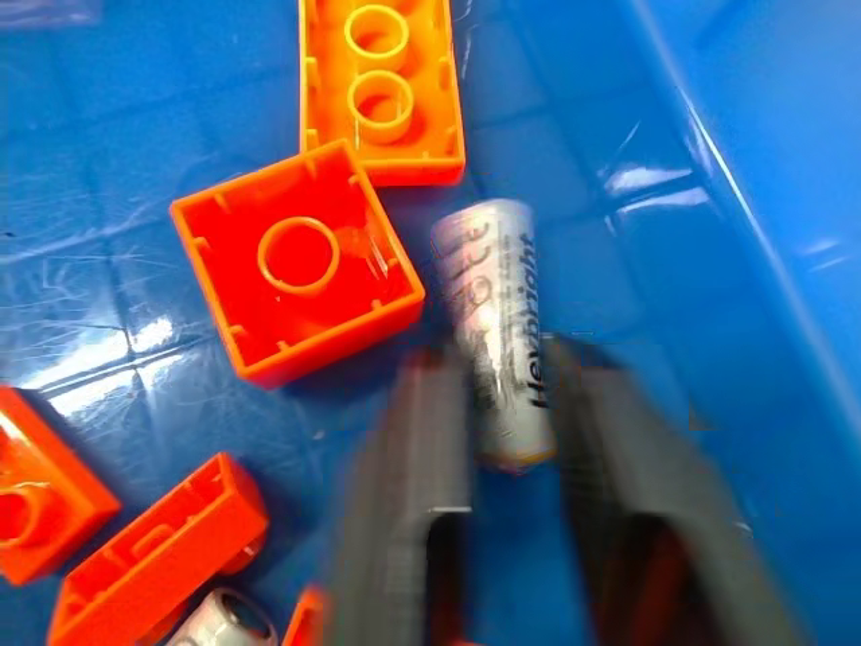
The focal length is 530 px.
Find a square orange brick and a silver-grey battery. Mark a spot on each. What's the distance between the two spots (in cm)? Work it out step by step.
Square orange brick: pixel (295, 276), depth ≈ 11.2 cm
Silver-grey battery: pixel (487, 284), depth ≈ 10.3 cm
Difference in the image plane ≈ 4.0 cm
Depth difference = 11.2 − 10.3 = 0.9 cm
Straight-line distance = √(difference in the image plane² + depth difference²) = √(4.0² + 0.9²) = 4.1 cm
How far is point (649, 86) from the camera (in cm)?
13.8
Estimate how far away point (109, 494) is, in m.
0.11
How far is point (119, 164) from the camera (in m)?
0.13
